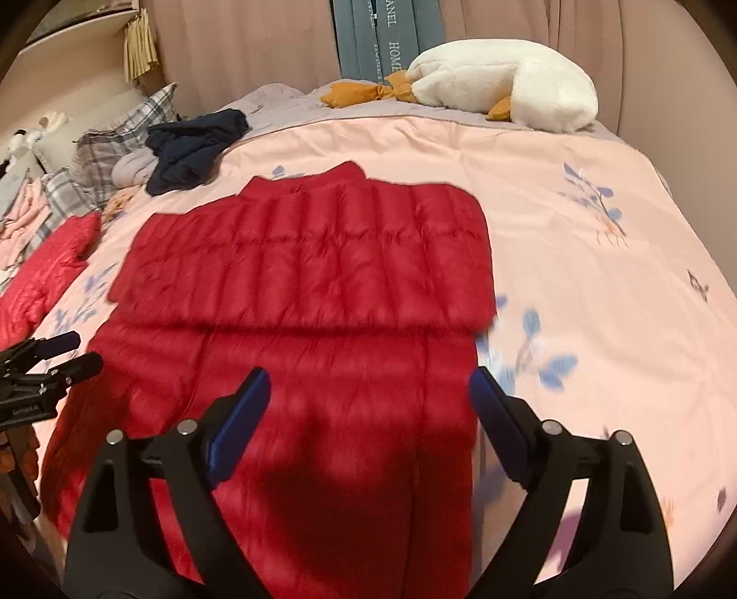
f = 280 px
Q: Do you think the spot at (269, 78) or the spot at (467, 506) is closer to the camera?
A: Closer: the spot at (467, 506)
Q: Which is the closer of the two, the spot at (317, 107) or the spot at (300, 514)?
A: Pretty sure it's the spot at (300, 514).
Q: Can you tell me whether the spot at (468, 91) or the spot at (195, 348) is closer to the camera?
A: The closer one is the spot at (195, 348).
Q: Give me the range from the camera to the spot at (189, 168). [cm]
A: Roughly 49.6 centimeters.
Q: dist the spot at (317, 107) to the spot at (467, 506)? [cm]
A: 93.8 centimeters
